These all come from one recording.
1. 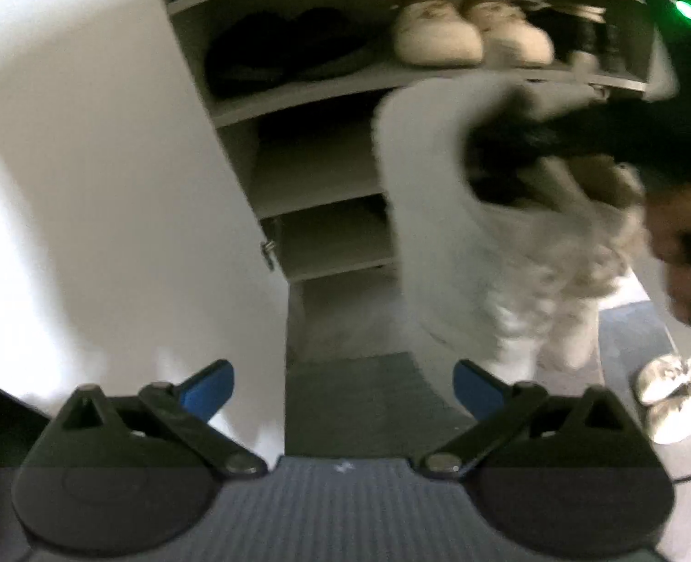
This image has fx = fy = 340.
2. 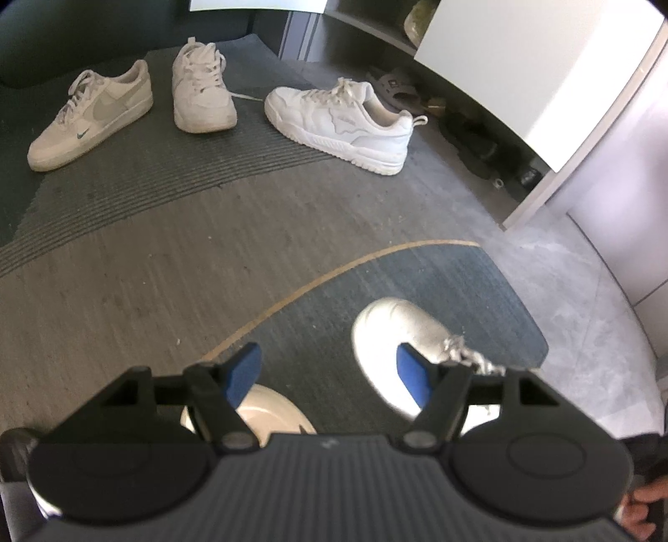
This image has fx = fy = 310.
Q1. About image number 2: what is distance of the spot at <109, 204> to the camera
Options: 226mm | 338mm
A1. 338mm

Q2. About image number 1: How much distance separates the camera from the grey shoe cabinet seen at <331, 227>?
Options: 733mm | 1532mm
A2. 733mm

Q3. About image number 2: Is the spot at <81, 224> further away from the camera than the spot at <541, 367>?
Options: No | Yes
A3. No

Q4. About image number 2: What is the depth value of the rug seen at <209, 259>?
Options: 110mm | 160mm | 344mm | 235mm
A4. 344mm

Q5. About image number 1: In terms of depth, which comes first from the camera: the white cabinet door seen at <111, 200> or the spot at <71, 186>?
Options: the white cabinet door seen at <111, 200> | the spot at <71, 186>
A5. the spot at <71, 186>

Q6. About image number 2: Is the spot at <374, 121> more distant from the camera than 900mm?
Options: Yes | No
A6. No

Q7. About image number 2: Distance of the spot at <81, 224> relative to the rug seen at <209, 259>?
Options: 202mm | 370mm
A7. 202mm

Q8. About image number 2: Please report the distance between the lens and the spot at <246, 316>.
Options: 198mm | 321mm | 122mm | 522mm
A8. 321mm

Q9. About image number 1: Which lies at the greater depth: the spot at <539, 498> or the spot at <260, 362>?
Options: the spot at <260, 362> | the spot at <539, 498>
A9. the spot at <260, 362>

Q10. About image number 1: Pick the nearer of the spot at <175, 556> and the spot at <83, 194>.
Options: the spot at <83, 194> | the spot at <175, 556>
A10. the spot at <175, 556>

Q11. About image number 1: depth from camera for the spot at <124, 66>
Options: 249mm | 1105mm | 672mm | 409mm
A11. 249mm

